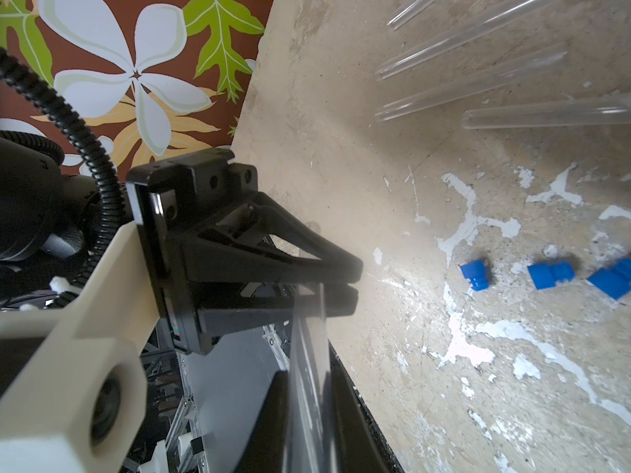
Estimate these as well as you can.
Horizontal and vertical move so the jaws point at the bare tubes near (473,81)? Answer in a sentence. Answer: Move 0.135 m to the right and 0.096 m up.
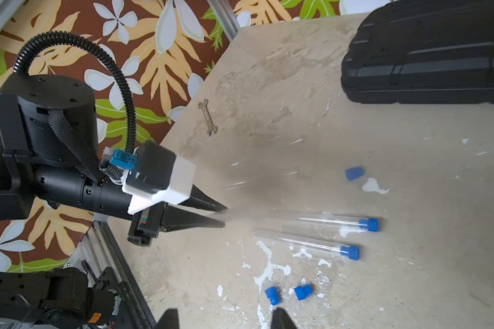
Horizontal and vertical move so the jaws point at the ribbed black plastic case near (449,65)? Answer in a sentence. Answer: Move 0.264 m to the right and 0.088 m up.
